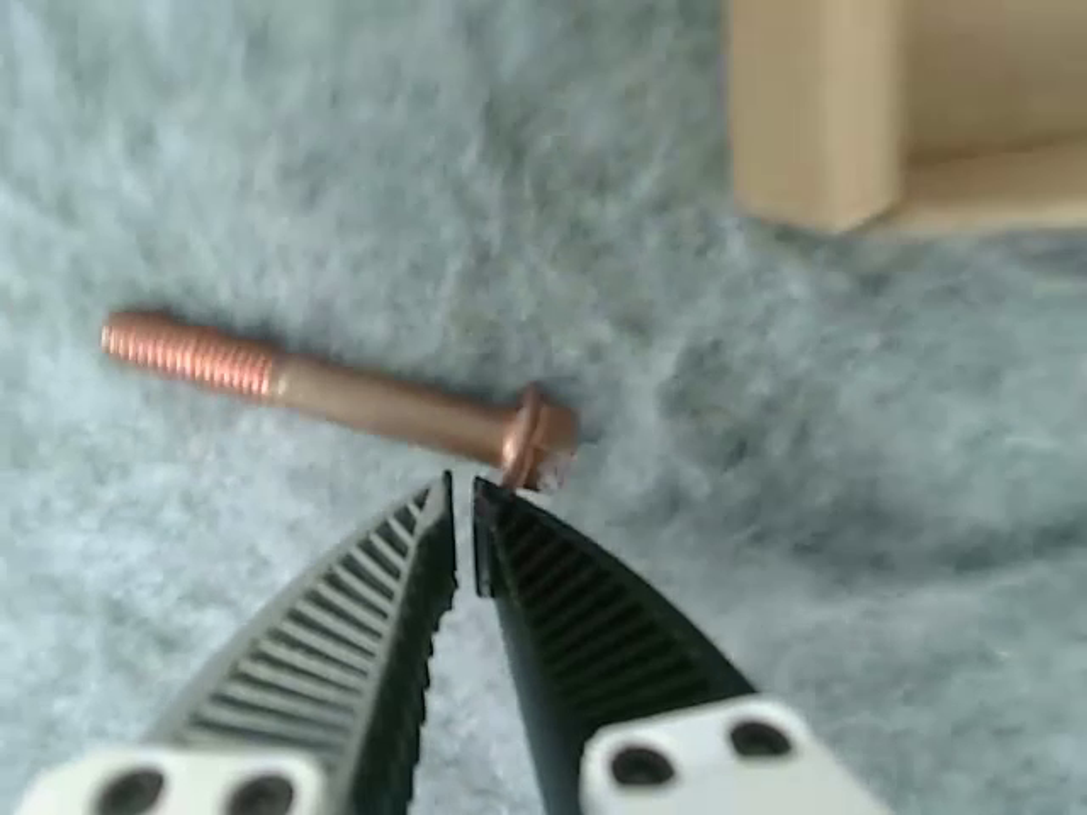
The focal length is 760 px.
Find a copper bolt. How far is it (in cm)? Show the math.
Position in the image: (340, 396)
Edge pixels: (132, 311), (570, 452)
Size in pixels = sqrt((570 - 132)^2 + (452 - 311)^2) = 460 px
Actual size: about 7.2 cm
Depth = focal length * actual size / size in pixels = 760 * 7.2 / 460 = 11.9 cm
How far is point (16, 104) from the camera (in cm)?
10.8
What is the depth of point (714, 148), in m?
0.11
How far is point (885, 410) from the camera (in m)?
0.12
